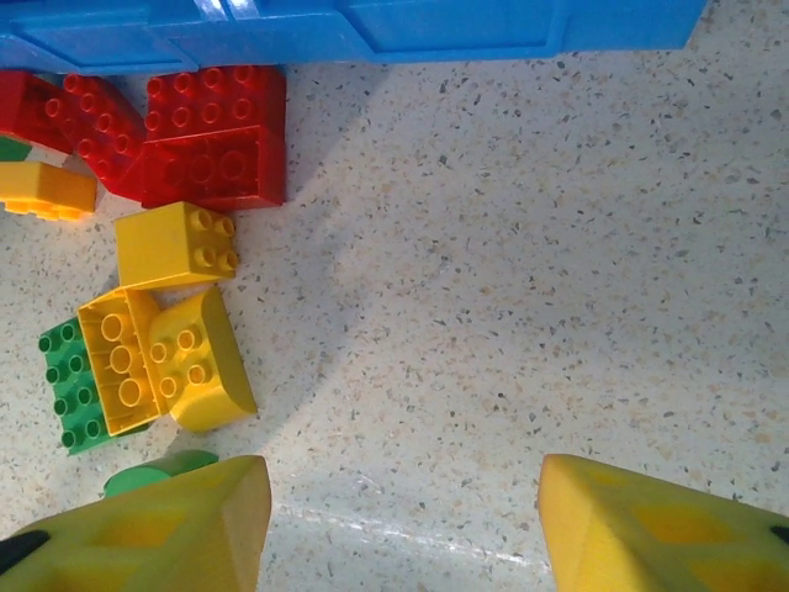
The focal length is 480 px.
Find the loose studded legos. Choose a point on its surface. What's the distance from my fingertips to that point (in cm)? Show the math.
Where the fingertips would meet: pixel (403, 480), depth ≈ 9.3 cm
Loose studded legos: pixel (184, 247), depth ≈ 20.2 cm
Ahead = object depth - fingertip depth = 20.2 - 9.3 = 10.9 cm
Right of the fingertips ≈ -9.0 cm
Down from the fingertips ≈ -5.7 cm
Total distance = sqrt(ahead^2 + right^2 + down^2) = sqrt(10.9^2 + (-9.0)^2 + (-5.7)^2) = 15.2 cm
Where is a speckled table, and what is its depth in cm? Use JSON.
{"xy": [556, 270], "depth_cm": 18.8}
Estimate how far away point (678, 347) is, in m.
0.175
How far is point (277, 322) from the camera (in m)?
0.223
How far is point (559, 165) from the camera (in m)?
0.190
